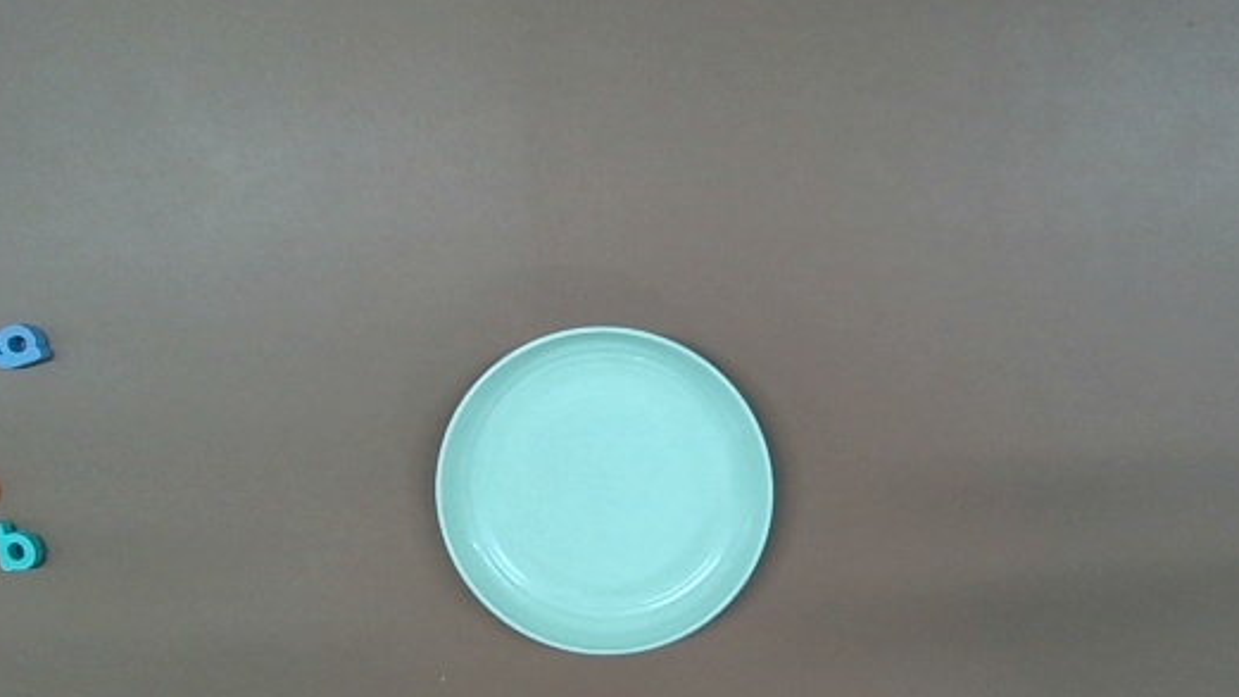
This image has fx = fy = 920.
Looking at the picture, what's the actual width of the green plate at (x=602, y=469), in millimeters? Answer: 199
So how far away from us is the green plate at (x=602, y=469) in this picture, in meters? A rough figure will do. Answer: 0.56
